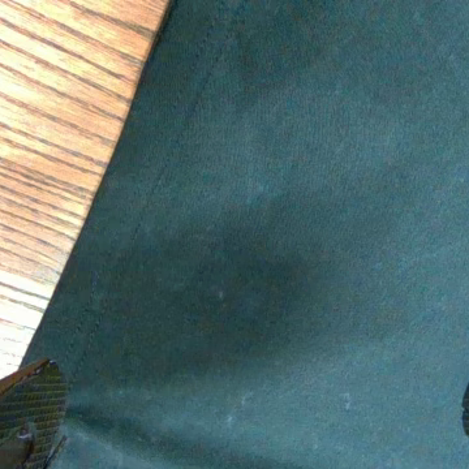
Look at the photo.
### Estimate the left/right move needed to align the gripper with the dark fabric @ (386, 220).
right 47 mm

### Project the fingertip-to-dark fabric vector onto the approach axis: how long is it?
81 mm

